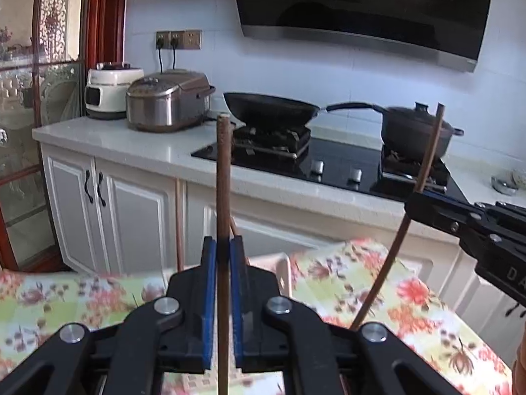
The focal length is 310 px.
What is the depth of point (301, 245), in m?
0.739
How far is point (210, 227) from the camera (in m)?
0.851
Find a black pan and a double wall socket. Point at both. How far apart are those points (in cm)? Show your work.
Black pan: at (269, 112), depth ≈ 85.6 cm
Double wall socket: at (190, 40), depth ≈ 132.9 cm
Difference in the image plane ≈ 52.6 cm
Depth difference = 132.9 - 85.6 = 47.3 cm
Total distance = sqrt(difference in the image plane^2 + depth difference^2) = sqrt(52.6^2 + 47.3^2) = 70.7 cm
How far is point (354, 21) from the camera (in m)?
0.884
